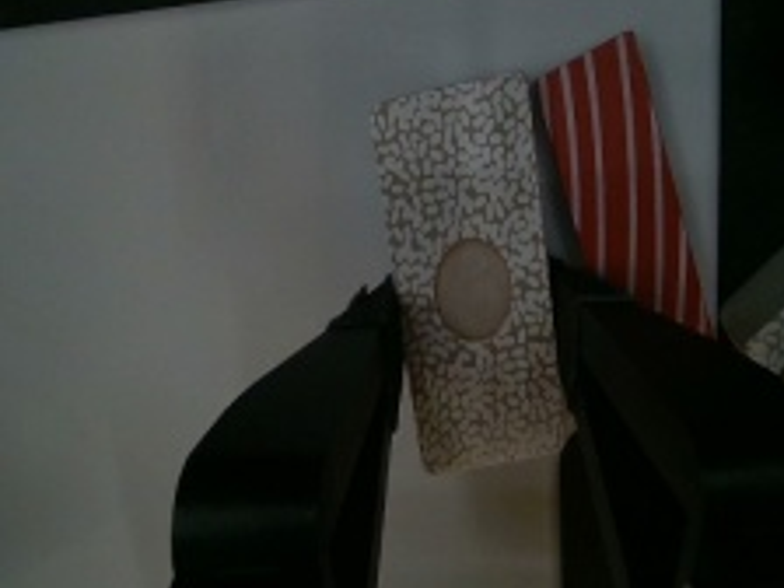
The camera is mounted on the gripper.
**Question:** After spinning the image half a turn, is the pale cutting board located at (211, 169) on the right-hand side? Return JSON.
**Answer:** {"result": "yes"}

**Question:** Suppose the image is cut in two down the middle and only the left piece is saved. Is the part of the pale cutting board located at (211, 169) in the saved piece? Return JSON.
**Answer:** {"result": "yes"}

